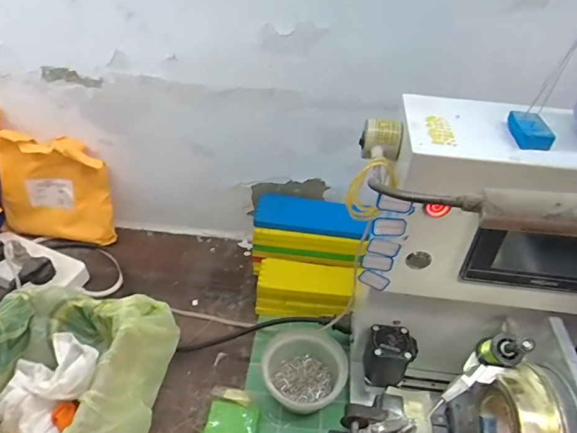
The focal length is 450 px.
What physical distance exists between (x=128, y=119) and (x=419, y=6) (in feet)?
1.351

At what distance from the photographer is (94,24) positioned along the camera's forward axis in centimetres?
55.6

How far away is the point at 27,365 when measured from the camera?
47.7 cm

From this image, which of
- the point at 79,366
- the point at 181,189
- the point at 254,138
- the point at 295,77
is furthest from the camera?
the point at 181,189

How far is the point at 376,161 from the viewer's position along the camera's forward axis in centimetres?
36.1

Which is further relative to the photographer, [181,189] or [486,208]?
[181,189]

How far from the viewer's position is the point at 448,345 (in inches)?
20.28

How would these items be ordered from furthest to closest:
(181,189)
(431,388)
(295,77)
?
(181,189) → (295,77) → (431,388)

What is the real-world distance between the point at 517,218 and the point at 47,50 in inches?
23.45

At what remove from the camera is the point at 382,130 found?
0.379 m

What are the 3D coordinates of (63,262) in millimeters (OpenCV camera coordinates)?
(-323, 66, 640)

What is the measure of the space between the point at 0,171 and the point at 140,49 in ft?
0.970

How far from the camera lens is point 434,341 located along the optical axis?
20.20 inches

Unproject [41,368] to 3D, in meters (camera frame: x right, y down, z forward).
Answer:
(-0.260, 0.160, 0.469)

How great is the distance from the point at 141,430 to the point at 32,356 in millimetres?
149

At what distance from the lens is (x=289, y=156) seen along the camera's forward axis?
0.643m

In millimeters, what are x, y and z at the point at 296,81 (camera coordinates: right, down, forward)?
(10, -171, 573)

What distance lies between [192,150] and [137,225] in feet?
0.593

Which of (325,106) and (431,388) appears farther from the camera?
(325,106)

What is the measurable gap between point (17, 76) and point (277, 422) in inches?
22.04

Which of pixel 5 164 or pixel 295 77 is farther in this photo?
pixel 5 164

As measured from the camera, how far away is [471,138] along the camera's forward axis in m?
0.343

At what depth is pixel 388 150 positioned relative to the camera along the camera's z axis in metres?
0.380
